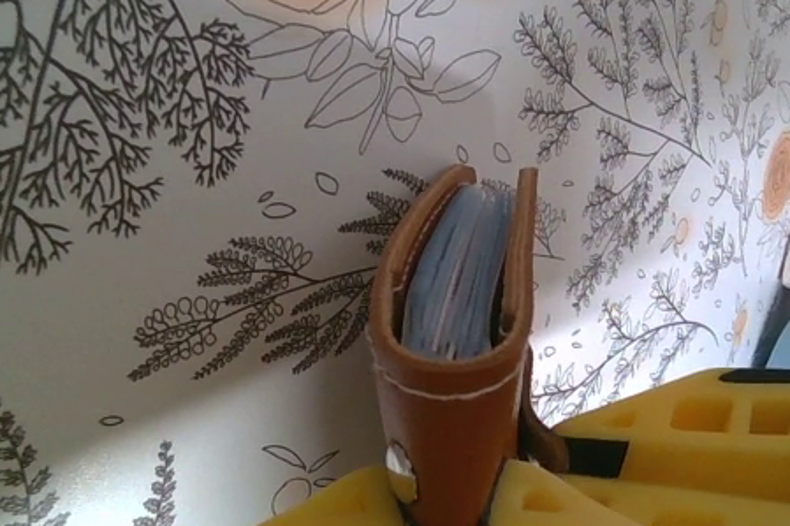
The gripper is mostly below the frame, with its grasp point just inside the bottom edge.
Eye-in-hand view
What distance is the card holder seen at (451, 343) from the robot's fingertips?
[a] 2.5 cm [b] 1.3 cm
a
